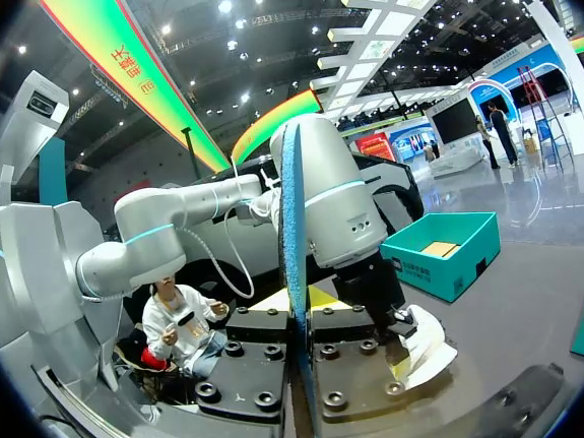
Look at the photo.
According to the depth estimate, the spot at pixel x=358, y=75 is 19.8 feet from the camera.
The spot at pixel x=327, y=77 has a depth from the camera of 19.7 feet.
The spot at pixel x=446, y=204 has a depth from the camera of 10.4 feet.
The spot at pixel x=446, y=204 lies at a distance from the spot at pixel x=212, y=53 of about 21.1 feet.
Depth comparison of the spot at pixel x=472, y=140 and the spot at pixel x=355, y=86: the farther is the spot at pixel x=355, y=86.
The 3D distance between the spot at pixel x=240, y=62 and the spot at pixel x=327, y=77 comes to 9.8 feet.
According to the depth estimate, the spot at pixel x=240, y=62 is 15.4 feet from the camera.
